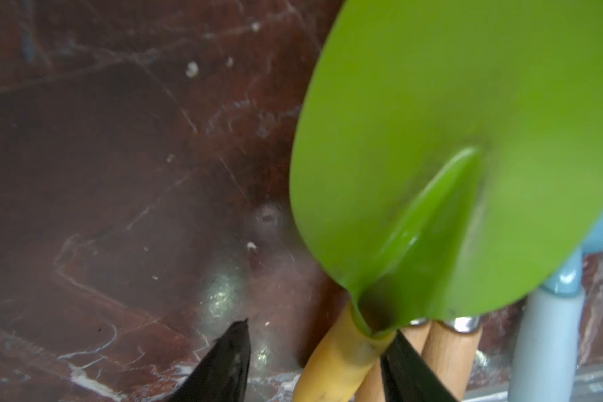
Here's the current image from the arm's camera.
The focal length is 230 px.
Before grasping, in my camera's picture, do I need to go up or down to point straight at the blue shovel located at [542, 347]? Down, as the camera sees it.
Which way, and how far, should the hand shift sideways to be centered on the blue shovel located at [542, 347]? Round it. Something like 5 inches right.
